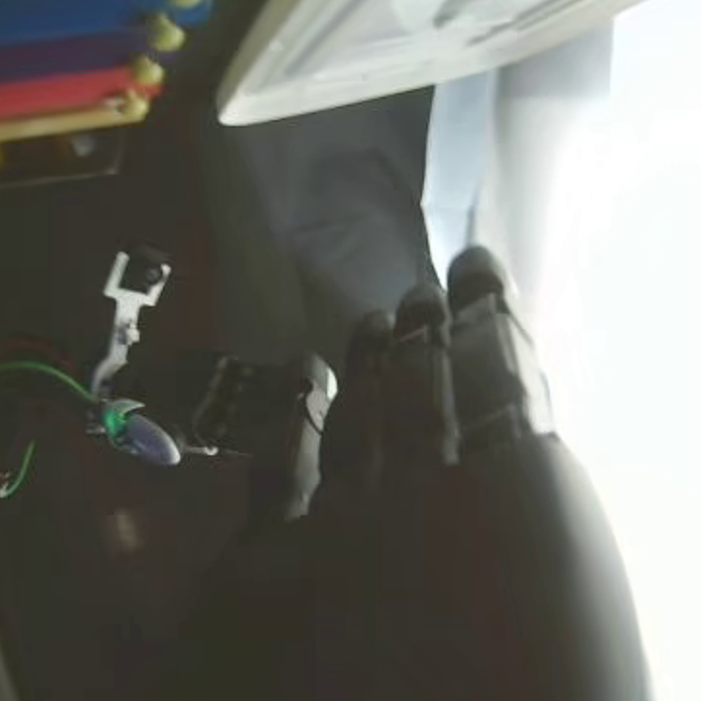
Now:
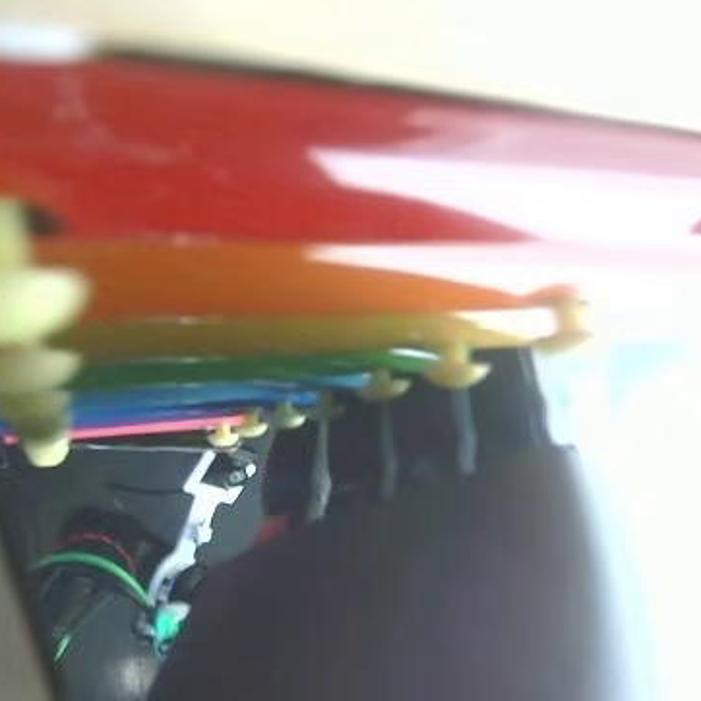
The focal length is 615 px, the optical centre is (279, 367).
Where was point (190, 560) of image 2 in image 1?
[123, 361]
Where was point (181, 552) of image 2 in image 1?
[114, 356]
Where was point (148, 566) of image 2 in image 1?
[86, 371]
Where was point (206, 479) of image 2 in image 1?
[123, 283]
